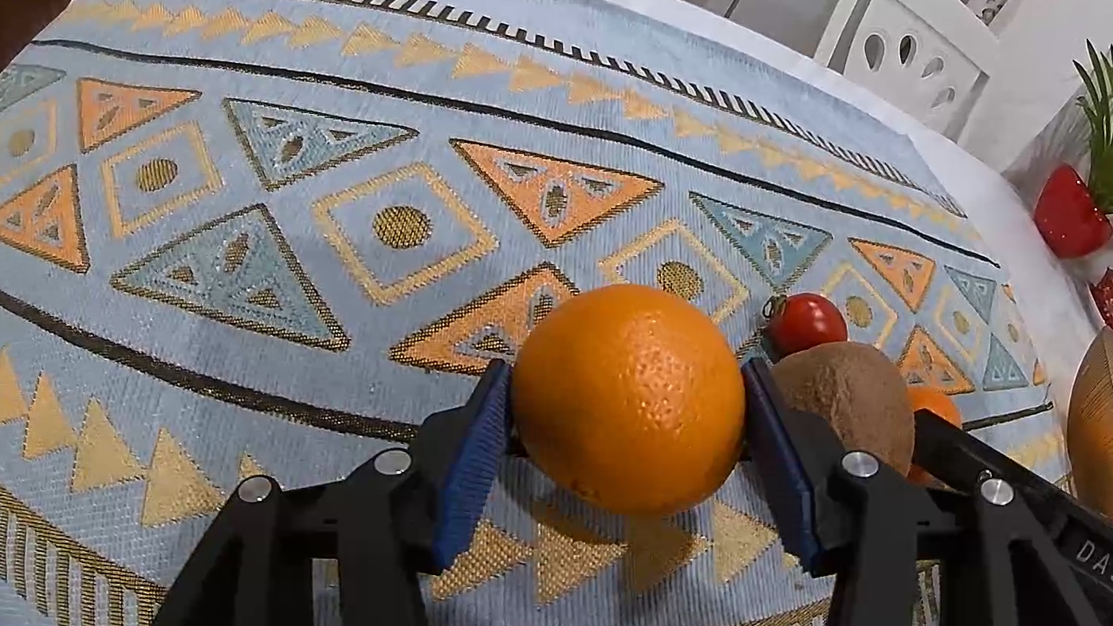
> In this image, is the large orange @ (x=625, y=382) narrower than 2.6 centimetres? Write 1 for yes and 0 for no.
0
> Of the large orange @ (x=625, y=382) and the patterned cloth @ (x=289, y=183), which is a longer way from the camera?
The patterned cloth.
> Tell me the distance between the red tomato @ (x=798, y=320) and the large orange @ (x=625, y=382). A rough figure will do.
~10 centimetres.
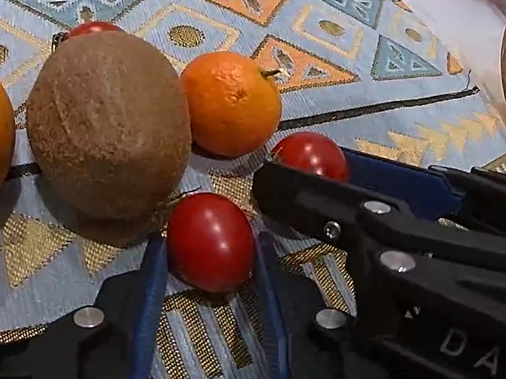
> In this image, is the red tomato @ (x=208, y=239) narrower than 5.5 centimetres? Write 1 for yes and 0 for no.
1
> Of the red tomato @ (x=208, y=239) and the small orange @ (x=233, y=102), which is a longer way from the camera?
The small orange.
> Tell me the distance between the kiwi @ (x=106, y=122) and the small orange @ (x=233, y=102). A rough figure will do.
~5 centimetres.
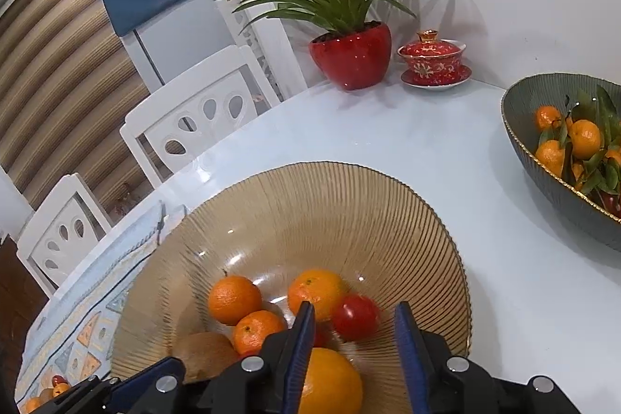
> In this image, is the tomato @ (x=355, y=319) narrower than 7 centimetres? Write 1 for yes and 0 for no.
1
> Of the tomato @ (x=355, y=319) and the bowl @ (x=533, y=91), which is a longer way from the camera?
The bowl.
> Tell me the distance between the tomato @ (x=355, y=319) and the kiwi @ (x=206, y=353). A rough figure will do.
~11 centimetres.
